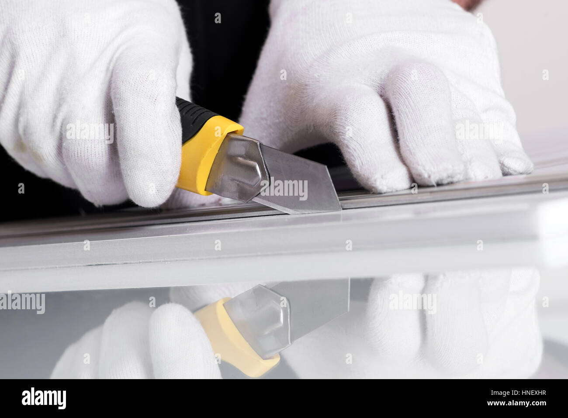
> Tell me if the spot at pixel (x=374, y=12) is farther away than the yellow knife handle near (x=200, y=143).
yes
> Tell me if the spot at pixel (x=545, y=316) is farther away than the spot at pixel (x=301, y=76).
no
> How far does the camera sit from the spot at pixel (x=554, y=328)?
The camera is 14.1 centimeters from the spot at pixel (x=554, y=328).
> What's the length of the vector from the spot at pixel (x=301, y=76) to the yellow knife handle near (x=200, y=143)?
About 9.6 centimeters.
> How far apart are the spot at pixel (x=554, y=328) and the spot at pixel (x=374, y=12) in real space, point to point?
My estimate is 19.6 centimeters.
